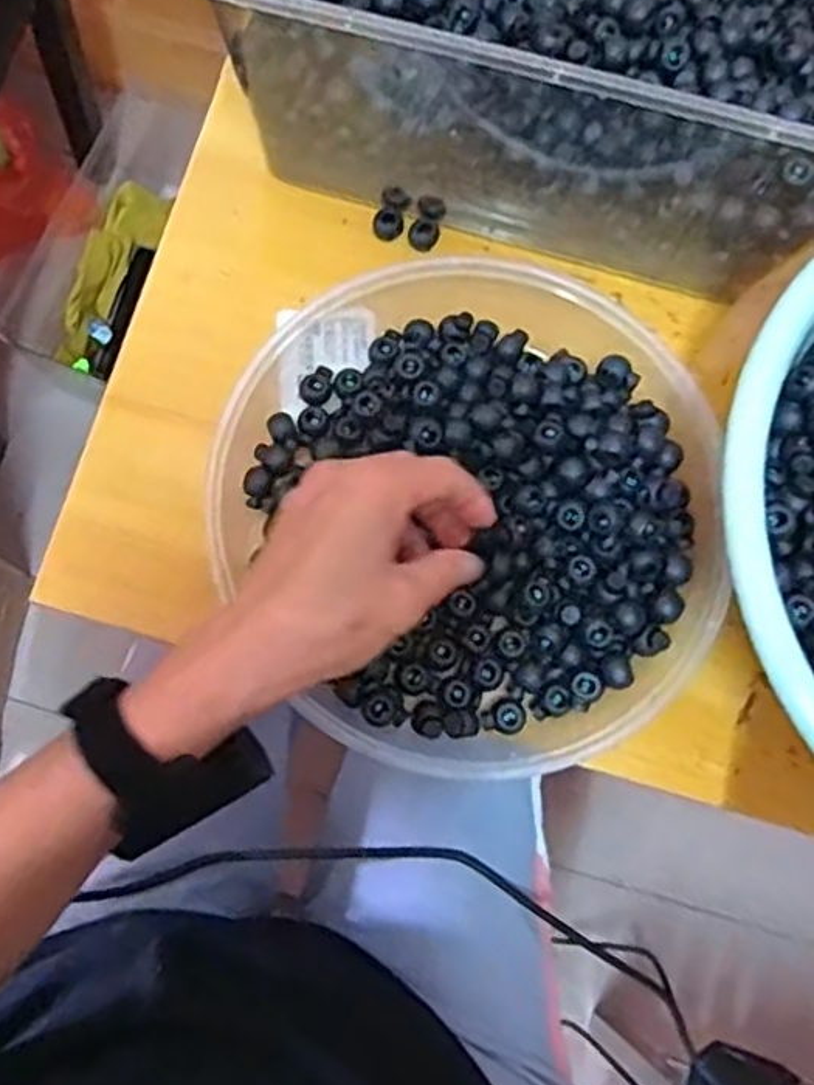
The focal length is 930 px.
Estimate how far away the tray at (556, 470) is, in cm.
41.9
